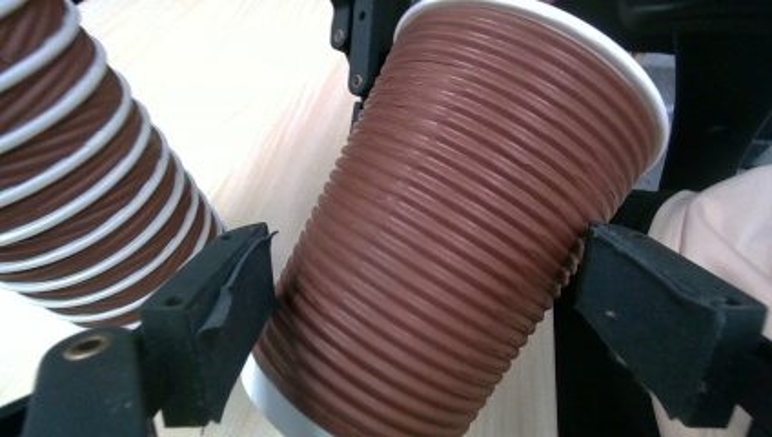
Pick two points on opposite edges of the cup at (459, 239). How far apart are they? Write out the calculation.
True span ≈ 6.0 cm
Endpoints: (330, 179), (559, 286)
Apparent span = √((559 − 330)² + (286 − 179)²) = 253 px
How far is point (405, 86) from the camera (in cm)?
10.1
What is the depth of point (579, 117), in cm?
9.0
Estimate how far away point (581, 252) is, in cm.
9.1
